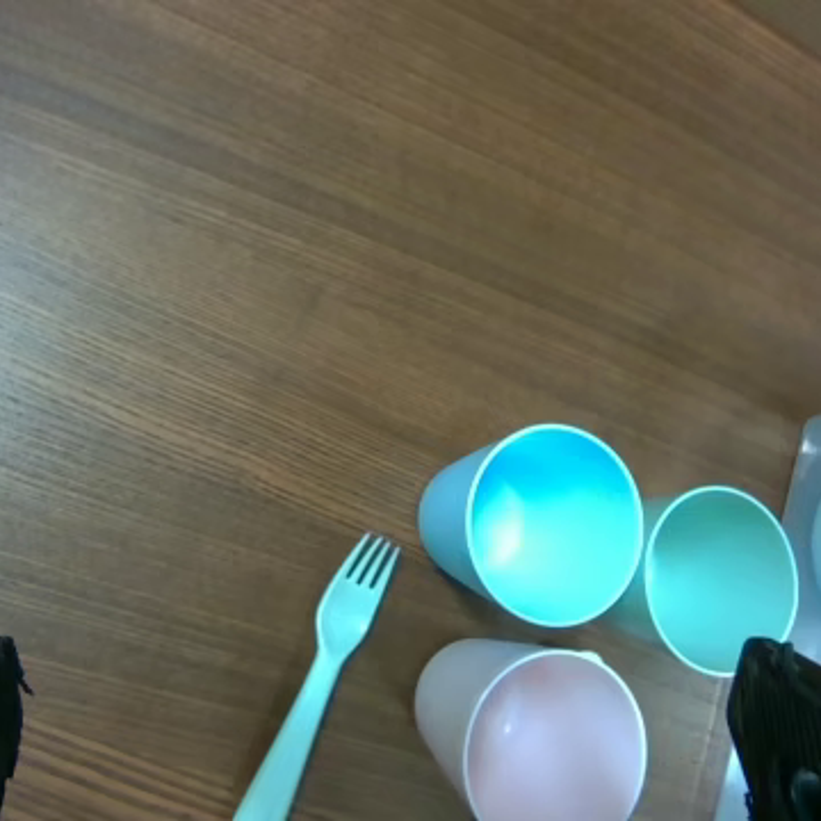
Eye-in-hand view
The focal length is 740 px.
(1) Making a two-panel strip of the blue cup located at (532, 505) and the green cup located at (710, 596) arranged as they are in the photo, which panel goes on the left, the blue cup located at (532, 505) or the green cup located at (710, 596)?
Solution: The blue cup.
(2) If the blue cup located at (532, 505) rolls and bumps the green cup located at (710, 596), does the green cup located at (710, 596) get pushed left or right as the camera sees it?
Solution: Right.
